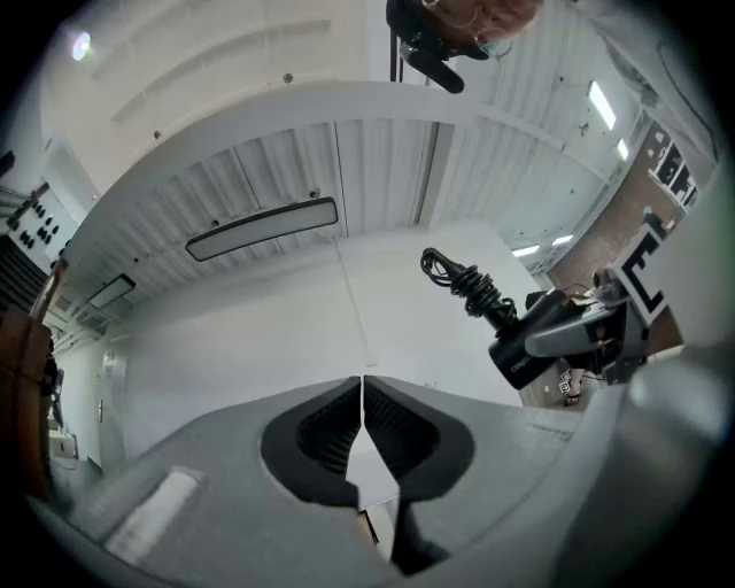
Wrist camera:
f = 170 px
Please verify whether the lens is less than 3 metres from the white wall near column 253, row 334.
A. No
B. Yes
B
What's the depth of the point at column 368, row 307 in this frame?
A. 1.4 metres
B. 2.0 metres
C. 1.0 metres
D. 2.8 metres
A
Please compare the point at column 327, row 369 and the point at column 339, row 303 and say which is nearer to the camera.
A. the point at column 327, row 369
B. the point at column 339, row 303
A
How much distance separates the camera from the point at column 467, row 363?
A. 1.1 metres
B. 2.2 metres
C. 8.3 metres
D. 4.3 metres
A
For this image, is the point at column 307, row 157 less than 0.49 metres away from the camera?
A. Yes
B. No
B
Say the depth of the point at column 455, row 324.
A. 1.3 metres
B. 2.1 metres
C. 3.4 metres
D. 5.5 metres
A
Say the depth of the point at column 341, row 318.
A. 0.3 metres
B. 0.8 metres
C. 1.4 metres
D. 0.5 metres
C
